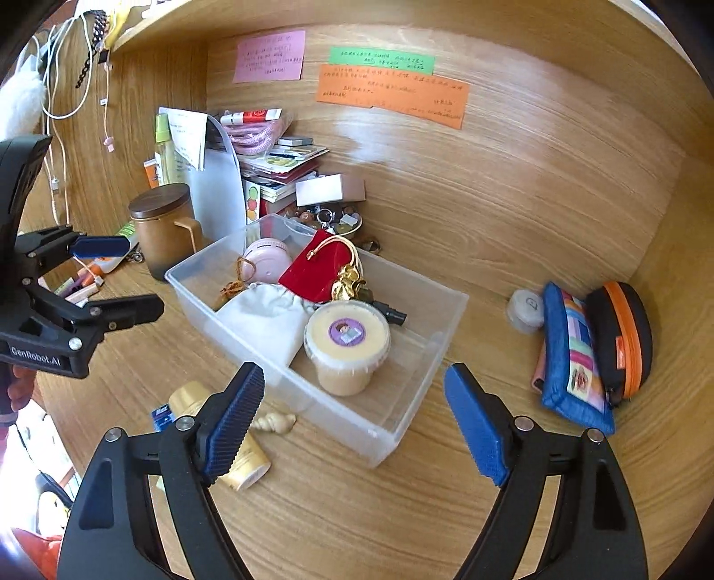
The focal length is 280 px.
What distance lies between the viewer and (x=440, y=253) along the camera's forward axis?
0.387 metres

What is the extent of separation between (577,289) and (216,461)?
1.452 ft

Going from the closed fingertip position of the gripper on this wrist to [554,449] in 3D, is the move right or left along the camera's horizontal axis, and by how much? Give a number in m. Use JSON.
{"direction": "right", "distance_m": 0.058}

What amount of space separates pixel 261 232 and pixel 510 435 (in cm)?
32.9

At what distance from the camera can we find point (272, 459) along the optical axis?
0.623ft

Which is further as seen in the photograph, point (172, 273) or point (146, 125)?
point (146, 125)

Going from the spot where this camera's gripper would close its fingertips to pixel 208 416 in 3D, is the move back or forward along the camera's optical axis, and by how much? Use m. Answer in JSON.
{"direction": "back", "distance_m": 0.058}

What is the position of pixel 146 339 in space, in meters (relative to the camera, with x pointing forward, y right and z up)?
(0.251, -0.236, -0.050)

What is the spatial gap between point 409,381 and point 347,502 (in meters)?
0.132

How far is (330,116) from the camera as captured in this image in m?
0.333

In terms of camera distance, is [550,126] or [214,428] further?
[550,126]

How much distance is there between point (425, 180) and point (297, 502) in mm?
383

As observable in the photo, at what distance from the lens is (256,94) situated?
347mm

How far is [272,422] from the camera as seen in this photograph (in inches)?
7.97

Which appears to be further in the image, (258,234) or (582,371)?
(258,234)

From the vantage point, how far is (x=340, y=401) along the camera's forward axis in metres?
0.238

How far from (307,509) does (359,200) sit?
367 millimetres

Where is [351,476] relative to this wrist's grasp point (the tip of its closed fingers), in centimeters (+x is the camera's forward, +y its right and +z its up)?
(5.8, -0.1, -10.7)

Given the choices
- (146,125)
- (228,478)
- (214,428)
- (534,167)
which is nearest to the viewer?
(214,428)

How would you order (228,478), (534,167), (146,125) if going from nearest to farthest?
1. (228,478)
2. (534,167)
3. (146,125)

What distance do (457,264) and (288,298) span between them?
0.251 m

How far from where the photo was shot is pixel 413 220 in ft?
1.239

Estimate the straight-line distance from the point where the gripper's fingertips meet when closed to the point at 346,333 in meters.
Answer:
0.085

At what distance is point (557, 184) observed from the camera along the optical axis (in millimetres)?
251

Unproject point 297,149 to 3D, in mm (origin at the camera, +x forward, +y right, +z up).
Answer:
(334, -75, 201)

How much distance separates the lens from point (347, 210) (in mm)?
372

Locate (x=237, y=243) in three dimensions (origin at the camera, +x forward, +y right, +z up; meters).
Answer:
(0.300, -0.134, 0.062)
